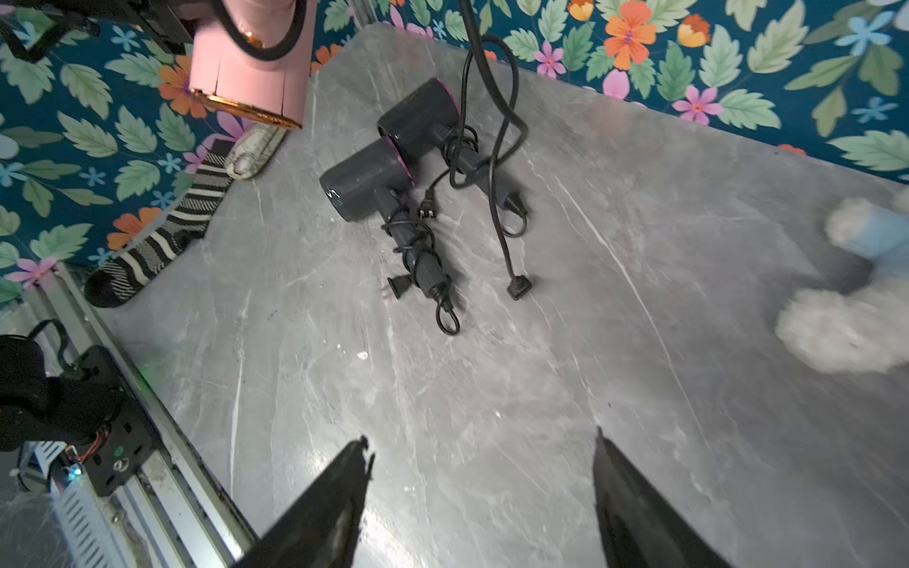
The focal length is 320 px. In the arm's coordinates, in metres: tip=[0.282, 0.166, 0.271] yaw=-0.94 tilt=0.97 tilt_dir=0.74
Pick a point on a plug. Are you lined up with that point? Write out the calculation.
Plug: pixel (518, 290)
Where the gripper would land if lowered straight down: (509, 462)
Error right in the picture ≈ 0.021 m
Error up in the picture ≈ 0.171 m
Picture right, in the arm's axes = (cos(yaw), sin(yaw)) = (cos(-0.94), sin(-0.94)) = (0.590, -0.808)
Picture up, in the arm's axes = (-sin(yaw), cos(yaw)) = (0.808, 0.590)
Move = error right × picture right + error up × picture up = 0.021 × (0.590, -0.808) + 0.171 × (0.808, 0.590) = (0.151, 0.084) m
New position = tip + move = (0.282, 0.166) + (0.151, 0.084) = (0.433, 0.250) m
Distance to move = √(0.151² + 0.084²) = 0.173 m
Lined up (within 0.02 m)? 0.173 ≥ 0.02, so no
